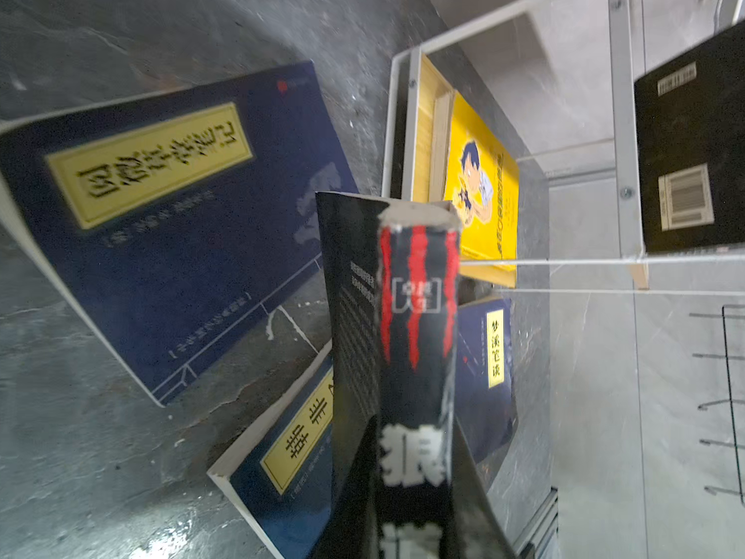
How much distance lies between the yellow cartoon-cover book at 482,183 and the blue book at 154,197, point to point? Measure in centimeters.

31.6

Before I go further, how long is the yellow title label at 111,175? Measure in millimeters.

89

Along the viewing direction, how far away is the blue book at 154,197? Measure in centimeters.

16.2

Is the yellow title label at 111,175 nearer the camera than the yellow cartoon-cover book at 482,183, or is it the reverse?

yellow title label

